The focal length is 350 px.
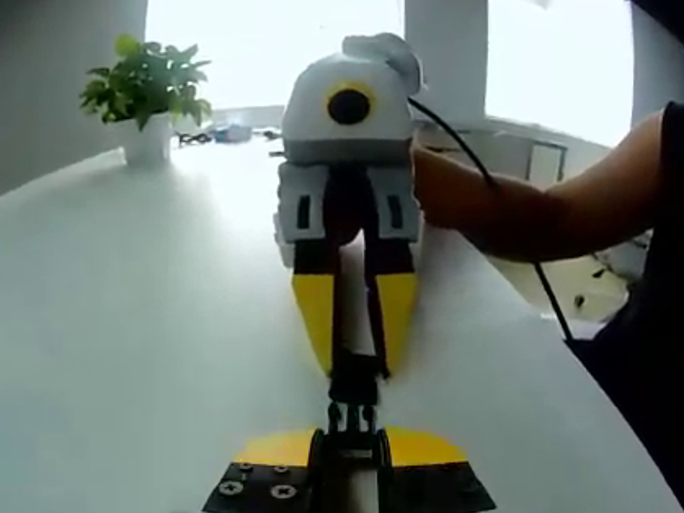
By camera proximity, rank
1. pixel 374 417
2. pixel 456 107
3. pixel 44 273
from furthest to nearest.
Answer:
pixel 456 107, pixel 44 273, pixel 374 417

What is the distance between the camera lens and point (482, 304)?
0.714ft

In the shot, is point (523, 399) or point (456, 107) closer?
point (523, 399)

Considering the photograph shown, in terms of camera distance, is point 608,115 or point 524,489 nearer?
point 524,489

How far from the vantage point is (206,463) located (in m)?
0.110

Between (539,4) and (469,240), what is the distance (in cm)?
283.9

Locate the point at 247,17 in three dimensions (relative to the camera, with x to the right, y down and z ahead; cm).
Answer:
(-62.7, -160.2, 184.9)

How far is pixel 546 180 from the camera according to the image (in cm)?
232.3

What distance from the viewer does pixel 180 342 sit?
0.177 metres

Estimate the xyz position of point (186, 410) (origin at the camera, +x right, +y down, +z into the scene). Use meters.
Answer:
(-0.070, 0.069, 0.133)

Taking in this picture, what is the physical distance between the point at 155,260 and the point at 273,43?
2225 millimetres

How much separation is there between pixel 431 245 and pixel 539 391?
0.590ft

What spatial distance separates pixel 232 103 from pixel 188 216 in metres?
2.065

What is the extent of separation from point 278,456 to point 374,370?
0.260 ft

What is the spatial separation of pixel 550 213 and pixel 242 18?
2.342 metres

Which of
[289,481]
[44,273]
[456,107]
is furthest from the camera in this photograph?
[456,107]

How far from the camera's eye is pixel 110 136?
191.9cm

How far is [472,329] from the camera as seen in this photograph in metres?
0.194

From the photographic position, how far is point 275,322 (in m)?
0.198

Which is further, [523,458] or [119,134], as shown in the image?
[119,134]

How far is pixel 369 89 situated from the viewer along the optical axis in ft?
0.599

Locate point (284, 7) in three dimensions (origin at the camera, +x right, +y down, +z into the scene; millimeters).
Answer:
(-378, -1664, 1853)

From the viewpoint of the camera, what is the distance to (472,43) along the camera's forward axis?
1974 millimetres
